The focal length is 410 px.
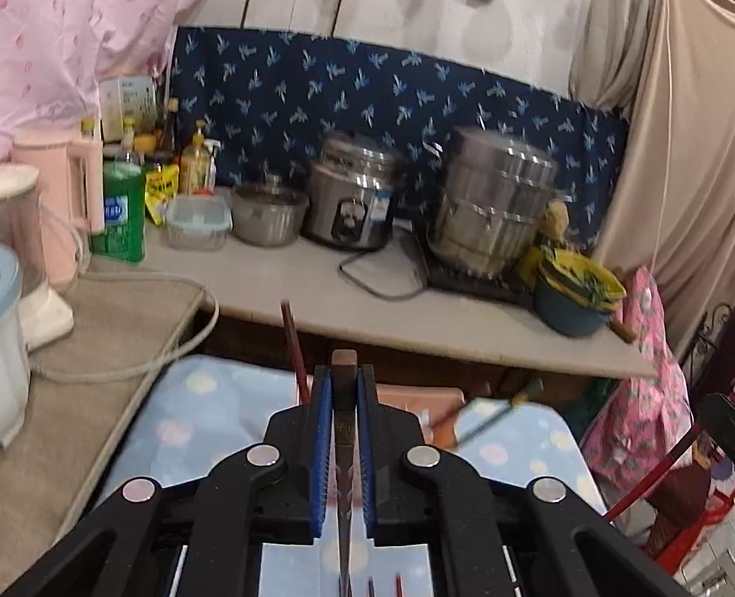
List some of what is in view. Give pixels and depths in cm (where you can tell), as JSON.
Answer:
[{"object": "counter", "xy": [342, 298], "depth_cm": 80.8}, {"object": "pink slotted basket", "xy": [427, 400], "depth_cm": 45.3}, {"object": "dark brown chopstick", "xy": [342, 371]}, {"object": "pale blue cloth", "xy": [223, 423], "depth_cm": 50.9}, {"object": "reddish chopstick", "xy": [294, 344]}]

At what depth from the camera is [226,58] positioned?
0.981 m

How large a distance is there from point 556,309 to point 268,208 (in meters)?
0.704

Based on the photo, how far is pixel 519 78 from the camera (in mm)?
1125

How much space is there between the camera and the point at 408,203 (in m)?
1.241

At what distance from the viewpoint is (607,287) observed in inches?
33.65

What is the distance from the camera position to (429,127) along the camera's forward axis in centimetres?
109.8

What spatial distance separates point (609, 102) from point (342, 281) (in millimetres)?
1052

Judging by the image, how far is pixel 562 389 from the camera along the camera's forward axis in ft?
3.195

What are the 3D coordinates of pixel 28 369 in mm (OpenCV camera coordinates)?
(-353, 83, 312)

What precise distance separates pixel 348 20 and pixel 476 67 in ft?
1.353

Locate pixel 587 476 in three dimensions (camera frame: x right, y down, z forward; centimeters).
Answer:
(36.0, 29.5, 54.9)

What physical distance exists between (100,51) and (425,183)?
3.249ft

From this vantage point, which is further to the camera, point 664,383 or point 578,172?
point 578,172

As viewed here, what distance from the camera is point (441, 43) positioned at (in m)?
1.070

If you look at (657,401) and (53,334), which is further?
(657,401)

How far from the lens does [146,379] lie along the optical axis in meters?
0.457

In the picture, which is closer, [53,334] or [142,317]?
[53,334]
